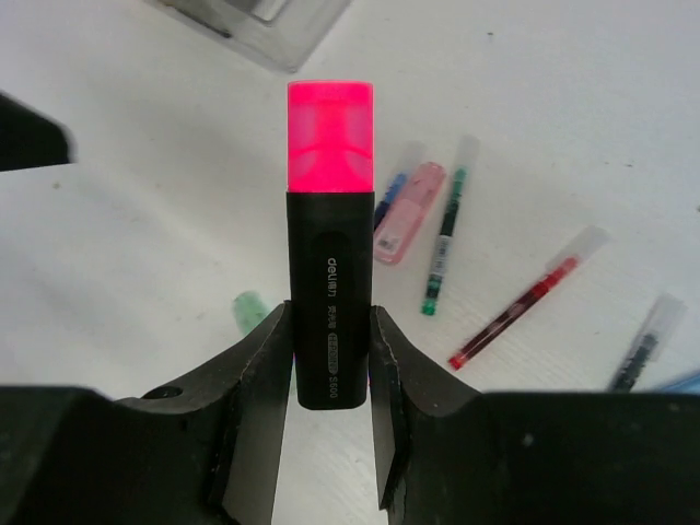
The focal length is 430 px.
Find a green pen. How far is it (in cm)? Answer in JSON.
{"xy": [467, 152], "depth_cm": 33.2}
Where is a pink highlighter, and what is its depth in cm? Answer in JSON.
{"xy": [331, 133], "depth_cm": 12.5}
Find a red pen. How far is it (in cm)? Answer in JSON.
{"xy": [592, 237], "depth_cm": 30.2}
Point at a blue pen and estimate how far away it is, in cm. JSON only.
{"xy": [413, 150], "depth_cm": 34.0}
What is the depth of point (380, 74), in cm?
36.1
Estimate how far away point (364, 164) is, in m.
0.13
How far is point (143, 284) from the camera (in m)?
0.36
